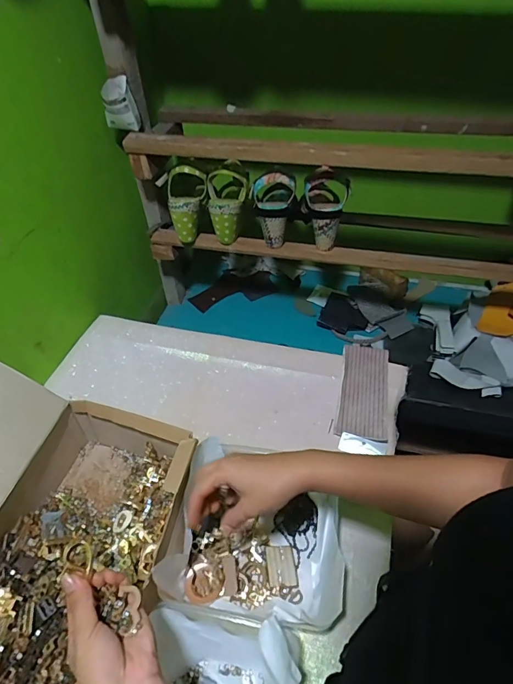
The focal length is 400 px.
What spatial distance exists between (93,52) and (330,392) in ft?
2.367

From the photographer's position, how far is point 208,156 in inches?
28.11

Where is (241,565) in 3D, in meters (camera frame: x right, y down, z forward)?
(-0.019, 0.282, 0.511)

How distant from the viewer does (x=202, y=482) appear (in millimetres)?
408

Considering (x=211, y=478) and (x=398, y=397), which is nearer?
(x=211, y=478)

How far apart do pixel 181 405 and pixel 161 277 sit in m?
0.461

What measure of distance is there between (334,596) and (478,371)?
618mm

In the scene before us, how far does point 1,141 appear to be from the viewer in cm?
60.7

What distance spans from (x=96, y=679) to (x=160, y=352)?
52.3 centimetres

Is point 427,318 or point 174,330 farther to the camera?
point 427,318

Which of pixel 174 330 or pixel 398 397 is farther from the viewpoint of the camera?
pixel 174 330

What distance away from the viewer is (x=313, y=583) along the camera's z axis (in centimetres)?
49.8

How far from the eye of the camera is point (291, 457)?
0.405 meters

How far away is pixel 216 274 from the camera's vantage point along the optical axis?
3.904ft

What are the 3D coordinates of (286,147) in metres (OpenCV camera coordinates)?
(0.051, -0.332, 0.693)

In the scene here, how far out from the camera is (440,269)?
2.545 feet

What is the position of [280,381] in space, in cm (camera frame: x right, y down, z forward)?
(4.3, 7.0, 72.1)

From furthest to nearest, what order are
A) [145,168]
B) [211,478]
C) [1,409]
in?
[145,168] → [1,409] → [211,478]

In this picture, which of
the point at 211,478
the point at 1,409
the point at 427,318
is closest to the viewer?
the point at 211,478

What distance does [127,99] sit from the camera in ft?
2.362

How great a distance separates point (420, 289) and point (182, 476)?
0.899 metres

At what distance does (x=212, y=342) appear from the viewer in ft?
2.529

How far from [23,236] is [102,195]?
0.296 m
